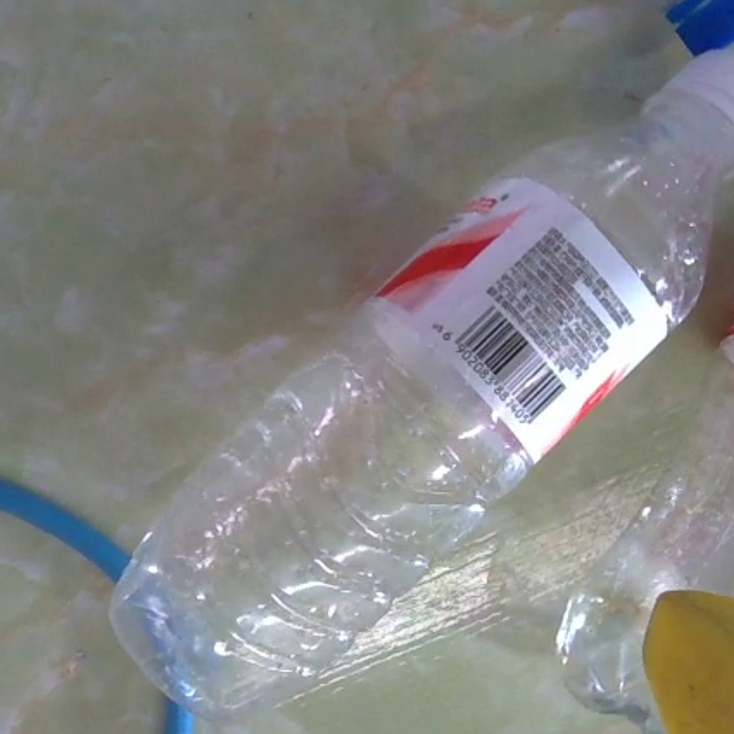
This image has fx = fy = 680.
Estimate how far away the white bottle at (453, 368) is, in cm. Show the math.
Actual size ≈ 5.7 cm
Edge pixels: (378, 293), (541, 455)
Size in pixels = √((541 - 378)² + (455 - 293)²) = 230 px
Depth = focal length × actual size / size in pixels = 680 × 5.7 / 230 = 16.9 cm
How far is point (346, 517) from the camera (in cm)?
16.5
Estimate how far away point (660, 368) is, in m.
0.23
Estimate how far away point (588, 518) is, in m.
0.23
